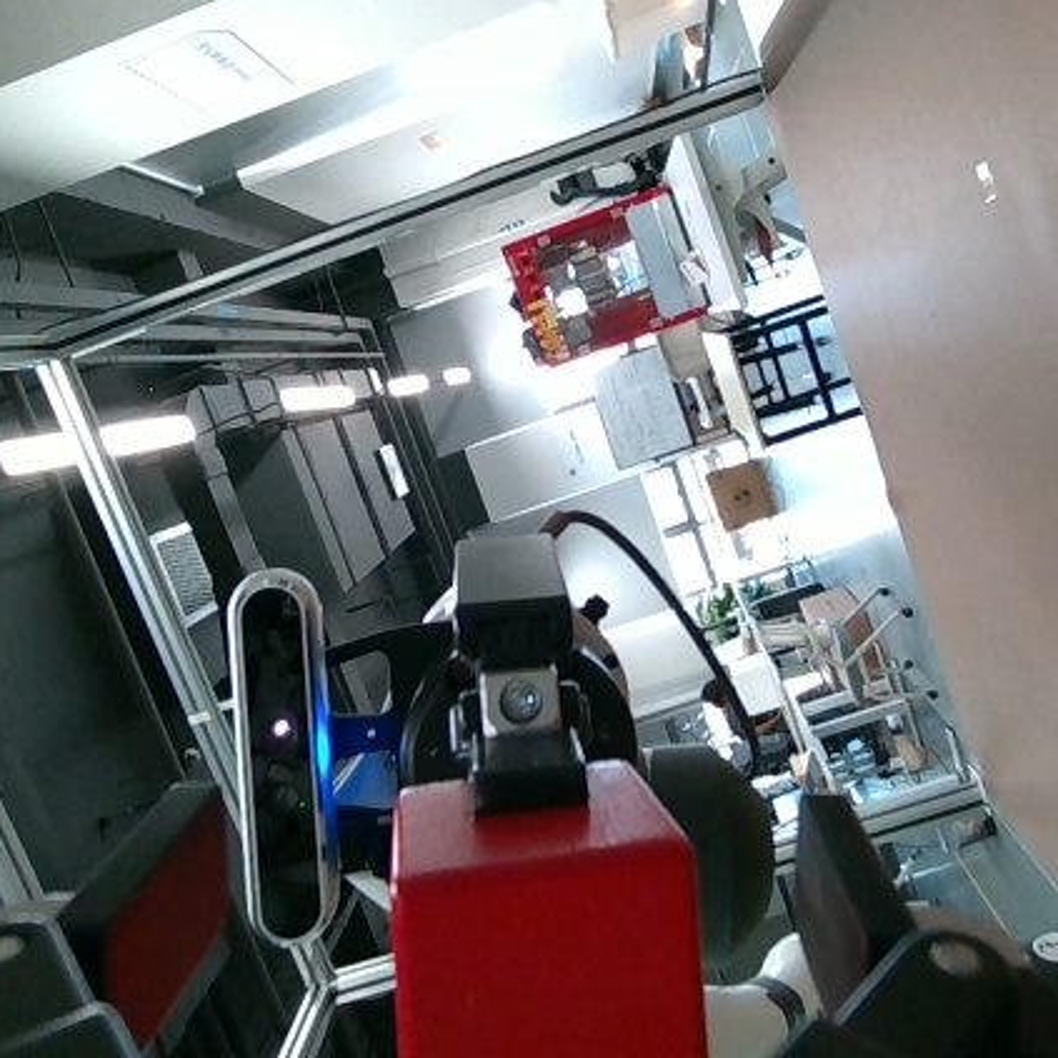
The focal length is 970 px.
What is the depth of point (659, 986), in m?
0.132
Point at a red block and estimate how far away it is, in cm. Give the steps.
Location: (546, 926)
Opposite edges: (392, 920), (697, 908)
Span in the image = sqrt((697 - 392)^2 + (920 - 908)^2) = 305 px
Actual span ≈ 4.2 cm
Distance from the camera = focal length * actual span / span in the image = 970 * 4.2 / 305 = 13.4 cm
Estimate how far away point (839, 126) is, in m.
1.165
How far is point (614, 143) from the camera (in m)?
1.460
